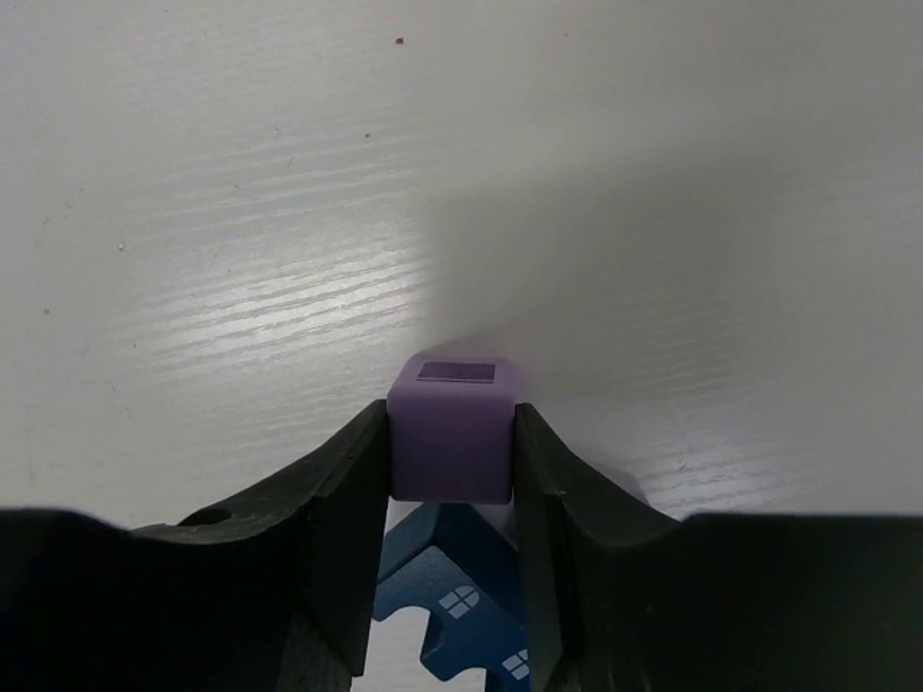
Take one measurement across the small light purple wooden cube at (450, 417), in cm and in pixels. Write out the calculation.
Physical size: about 3.8 cm
Opposite edges: (446, 502), (453, 358)
Size in the image = sqrt((453 - 446)^2 + (502 - 358)^2) = 144 px
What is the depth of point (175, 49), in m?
0.145
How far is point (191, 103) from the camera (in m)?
0.148
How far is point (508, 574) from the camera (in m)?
0.154
